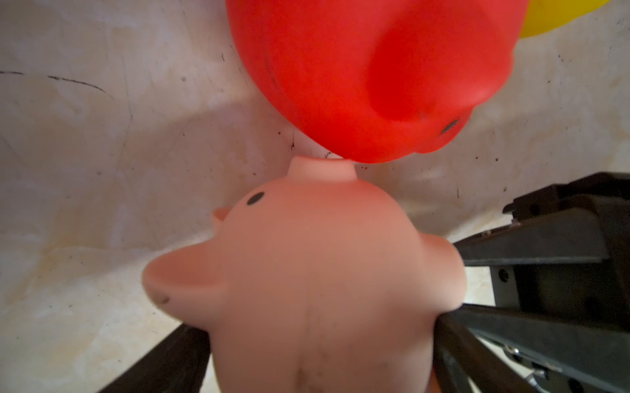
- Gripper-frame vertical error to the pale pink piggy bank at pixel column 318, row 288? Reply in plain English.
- In the wrist camera image, the vertical offset of the pale pink piggy bank at pixel column 318, row 288 from the gripper's pointing line is 35mm up.
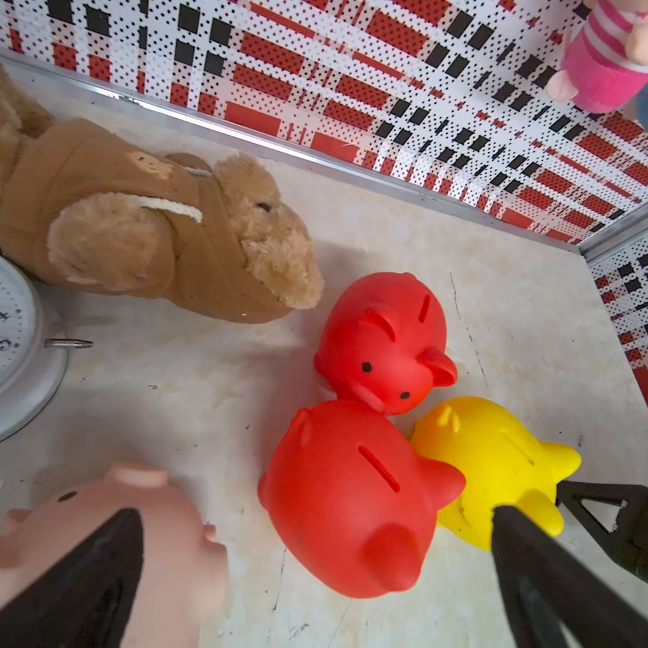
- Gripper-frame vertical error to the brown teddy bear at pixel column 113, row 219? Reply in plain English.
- In the wrist camera image, the vertical offset of the brown teddy bear at pixel column 113, row 219 from the gripper's pointing line is 51mm up.
